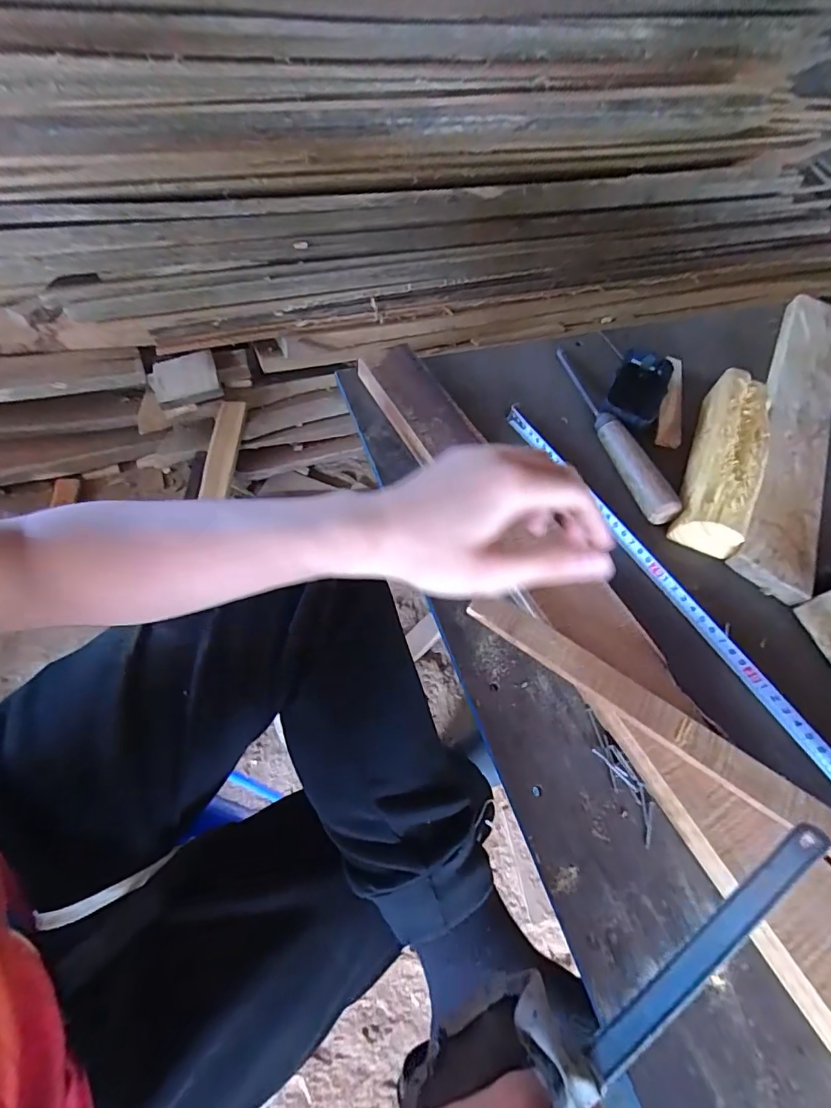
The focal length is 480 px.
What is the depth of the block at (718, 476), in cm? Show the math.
Edge pixels: (749, 374), (700, 553)
Physical span: about 17.3 cm
Span in pixels = sqrt((749 - 700)^2 + (553 - 374)^2) = 186 px
Depth = focal length * physical span / span in pixels = 480 * 17.3 / 186 = 44.6 cm
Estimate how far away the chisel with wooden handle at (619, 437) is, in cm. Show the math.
Edge pixels: (557, 351), (673, 519)
Physical span: about 19.8 cm
Span in pixels = sqrt((673 - 557)^2 + (519 - 351)^2) = 204 px
Depth = focal length * physical span / span in pixels = 480 * 19.8 / 204 = 46.6 cm
